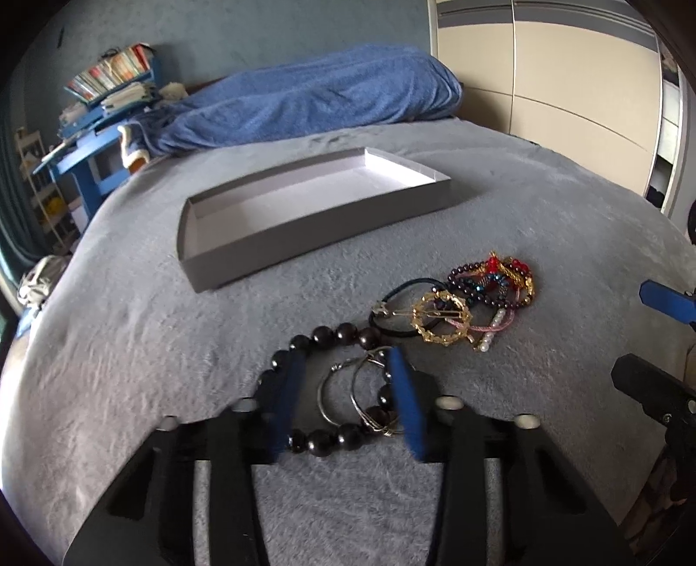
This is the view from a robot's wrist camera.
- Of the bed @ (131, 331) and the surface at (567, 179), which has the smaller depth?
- the bed @ (131, 331)
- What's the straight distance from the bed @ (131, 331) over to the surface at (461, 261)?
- 305 mm
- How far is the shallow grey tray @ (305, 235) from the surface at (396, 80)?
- 977 mm
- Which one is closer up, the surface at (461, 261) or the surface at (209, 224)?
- the surface at (461, 261)
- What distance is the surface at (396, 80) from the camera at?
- 800 mm
